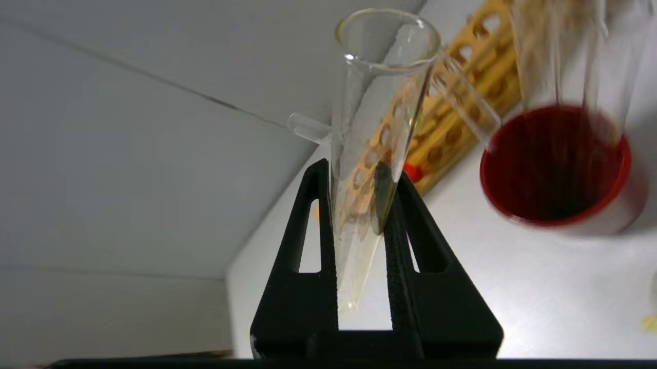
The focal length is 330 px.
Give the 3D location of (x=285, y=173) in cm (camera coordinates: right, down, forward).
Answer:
(-7.4, -1.5, 62.0)

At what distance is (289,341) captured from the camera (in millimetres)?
67

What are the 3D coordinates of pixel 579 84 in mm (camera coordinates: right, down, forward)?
(222, -85, 286)

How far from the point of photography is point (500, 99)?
32.3 cm

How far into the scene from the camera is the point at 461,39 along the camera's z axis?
285 millimetres

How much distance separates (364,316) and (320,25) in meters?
0.391

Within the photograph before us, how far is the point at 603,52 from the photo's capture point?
0.278 metres

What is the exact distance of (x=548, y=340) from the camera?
26.0 centimetres

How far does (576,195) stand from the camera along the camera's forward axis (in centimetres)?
25.6

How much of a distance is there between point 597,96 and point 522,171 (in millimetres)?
101

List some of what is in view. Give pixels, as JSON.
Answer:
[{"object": "rack", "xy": [461, 97]}]

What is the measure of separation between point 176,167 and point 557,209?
0.506 meters

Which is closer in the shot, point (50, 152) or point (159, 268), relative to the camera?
point (50, 152)

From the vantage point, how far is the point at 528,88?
1.022ft

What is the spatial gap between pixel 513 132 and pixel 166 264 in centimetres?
66.3

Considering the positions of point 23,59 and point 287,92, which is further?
point 287,92

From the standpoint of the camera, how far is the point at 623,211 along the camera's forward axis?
0.683 feet

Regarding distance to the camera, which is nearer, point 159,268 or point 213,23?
point 213,23
